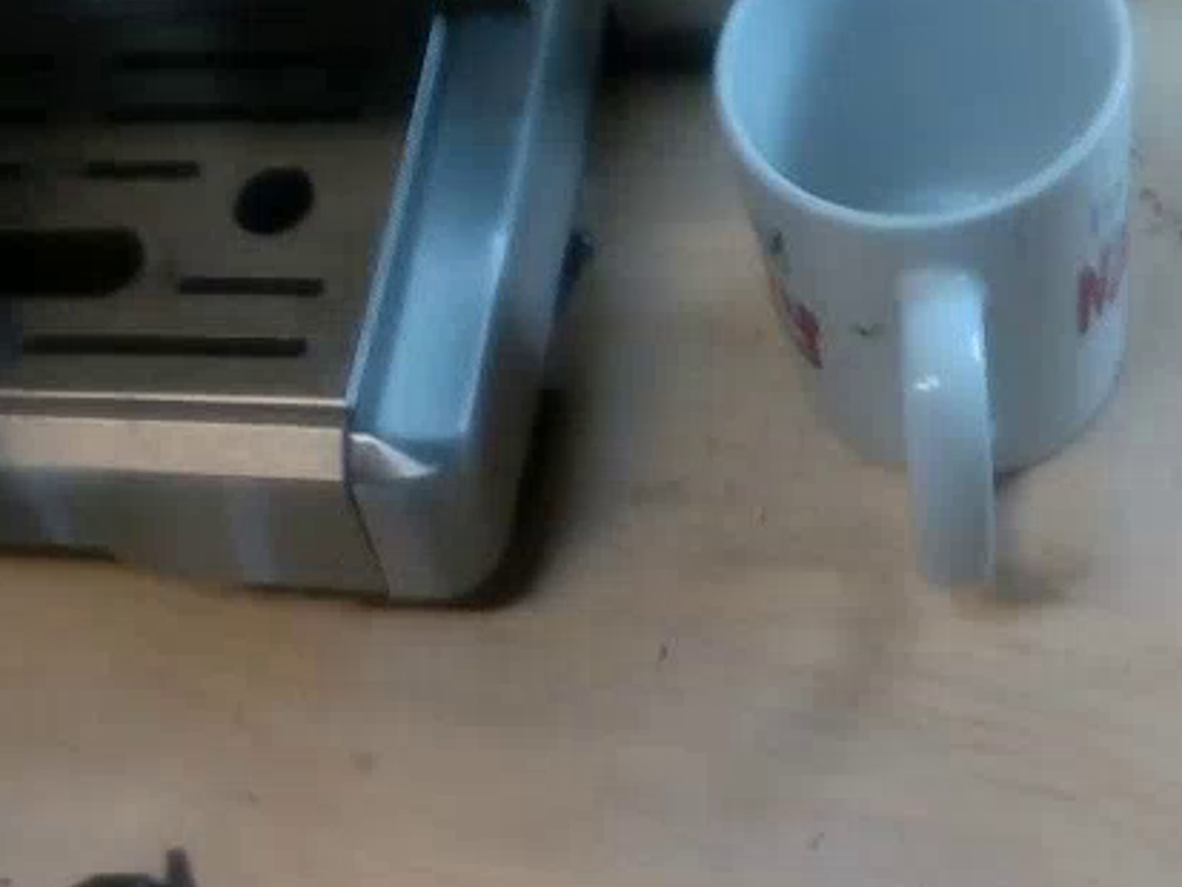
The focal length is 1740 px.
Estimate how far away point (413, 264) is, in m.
0.386
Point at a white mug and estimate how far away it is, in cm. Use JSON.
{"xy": [931, 167], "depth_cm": 40.6}
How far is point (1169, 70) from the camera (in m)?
0.449
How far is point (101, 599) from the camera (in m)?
0.429
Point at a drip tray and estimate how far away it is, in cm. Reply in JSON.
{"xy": [445, 284], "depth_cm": 38.4}
